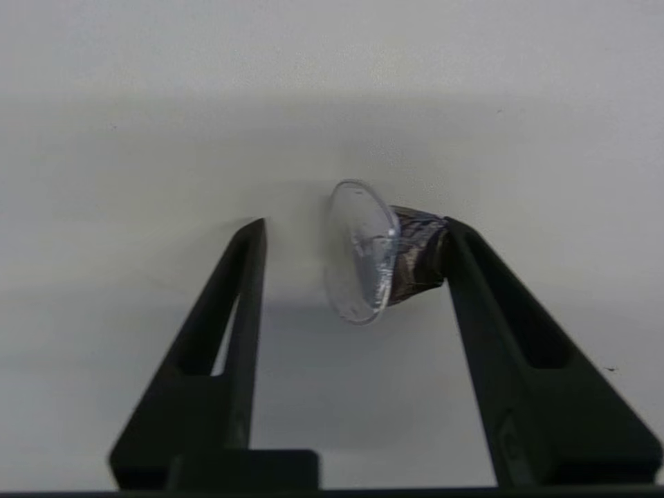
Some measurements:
(1) How far away does the coffee capsule sit from the point where this was shot, in mm? Answer in JSON.
Solution: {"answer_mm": 119}
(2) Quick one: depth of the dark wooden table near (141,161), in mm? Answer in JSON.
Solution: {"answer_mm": null}
(3) Measure how far the point at (330,95) and the point at (622,240) are from each other. In mm, please. Answer in JSON.
Solution: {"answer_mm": 93}
(4) Locate a white table with one point. Answer in JSON.
Solution: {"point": [48, 173]}
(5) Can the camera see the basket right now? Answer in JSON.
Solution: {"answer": false}
